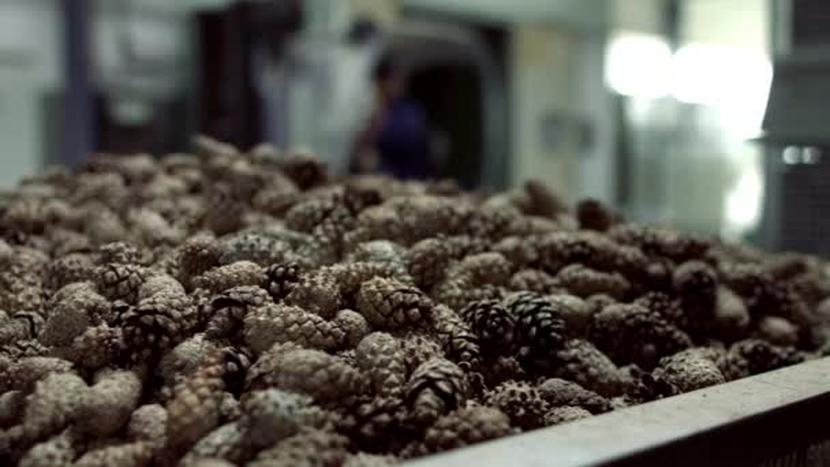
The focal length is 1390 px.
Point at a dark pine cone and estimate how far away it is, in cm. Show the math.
Position in the image: (635, 335)
Edge pixels: (591, 325), (690, 346)
Size in the image = sqrt((690 - 591)**2 + (346 - 325)**2) = 101 px
Physical size ~ 5.3 cm
Distance from the camera = focal length * physical size / size in the image = 1390 * 5.3 / 101 = 72.9 cm
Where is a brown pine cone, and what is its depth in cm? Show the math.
Position in the image: (314, 376)
Edge pixels: (251, 369), (366, 384)
Size in the image = sqrt((366 - 251)**2 + (384 - 369)**2) = 116 px
Physical size ~ 5.5 cm
Distance from the camera = focal length * physical size / size in the image = 1390 * 5.5 / 116 = 65.9 cm
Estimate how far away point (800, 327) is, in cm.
80.5
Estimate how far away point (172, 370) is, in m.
0.675
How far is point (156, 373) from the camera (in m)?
0.679
